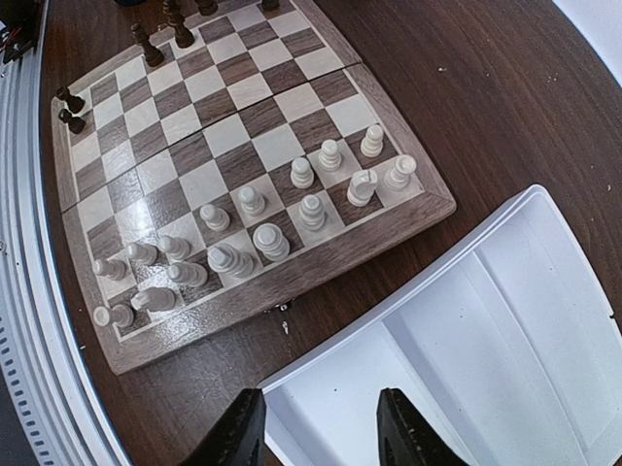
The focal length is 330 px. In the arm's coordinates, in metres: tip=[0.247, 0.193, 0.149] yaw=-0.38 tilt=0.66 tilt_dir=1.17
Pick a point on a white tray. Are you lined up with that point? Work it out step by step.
White tray: pixel (500, 342)
Going straight down, the gripper lands at: (319, 360)
Gap right in the picture ≈ 0.144 m
Gap up in the picture ≈ -0.004 m
Picture right, in the arm's axes = (cos(yaw), sin(yaw)) = (cos(-0.38), sin(-0.38)) = (0.929, -0.371)
Picture up, in the arm's axes = (-sin(yaw), cos(yaw)) = (0.371, 0.929)
Move = gap right × picture right + gap up × picture up = 0.144 × (0.929, -0.371) + (-0.004) × (0.371, 0.929) = (0.132, -0.057) m
Goal = tip + move = (0.247, 0.193) + (0.132, -0.057) = (0.379, 0.136) m
Distance to move = √(0.132² + (-0.057)²) = 0.144 m
Lined up (within 0.02 m)? 0.144 ≥ 0.02, so no
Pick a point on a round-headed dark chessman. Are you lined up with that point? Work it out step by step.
Round-headed dark chessman: pixel (76, 123)
Going straight down, the gripper lands at: (319, 360)
Gap right in the picture ≈ -0.215 m
Gap up in the picture ≈ 0.185 m
Picture right, in the arm's axes = (cos(yaw), sin(yaw)) = (cos(-0.38), sin(-0.38)) = (0.929, -0.371)
Picture up, in the arm's axes = (-sin(yaw), cos(yaw)) = (0.371, 0.929)
Move = gap right × picture right + gap up × picture up = -0.215 × (0.929, -0.371) + 0.185 × (0.371, 0.929) = (-0.131, 0.252) m
Goal = tip + move = (0.247, 0.193) + (-0.131, 0.252) = (0.116, 0.445) m
Distance to move = √((-0.131)² + 0.252²) = 0.284 m
Lined up (within 0.02 m)? 0.284 ≥ 0.02, so no
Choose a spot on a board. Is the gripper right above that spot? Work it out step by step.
Board: pixel (208, 123)
Going straight down, the gripper lands at: (319, 360)
Gap right in the picture ≈ -0.082 m
Gap up in the picture ≈ 0.171 m
Picture right, in the arm's axes = (cos(yaw), sin(yaw)) = (cos(-0.38), sin(-0.38)) = (0.929, -0.371)
Picture up, in the arm's axes = (-sin(yaw), cos(yaw)) = (0.371, 0.929)
Move = gap right × picture right + gap up × picture up = -0.082 × (0.929, -0.371) + 0.171 × (0.371, 0.929) = (-0.013, 0.189) m
Goal = tip + move = (0.247, 0.193) + (-0.013, 0.189) = (0.234, 0.382) m
Distance to move = √((-0.013)² + 0.189²) = 0.189 m
Lined up (within 0.02 m)? 0.189 ≥ 0.02, so no
